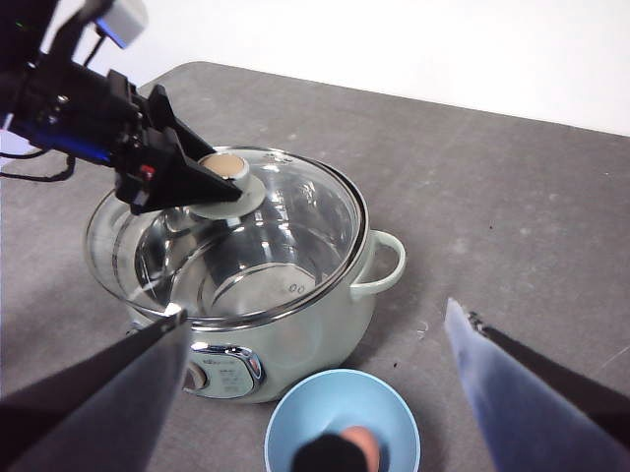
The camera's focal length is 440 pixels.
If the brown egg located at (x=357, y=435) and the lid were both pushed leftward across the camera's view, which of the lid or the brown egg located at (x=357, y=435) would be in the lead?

the lid

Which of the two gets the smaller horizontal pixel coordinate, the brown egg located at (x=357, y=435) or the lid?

the lid

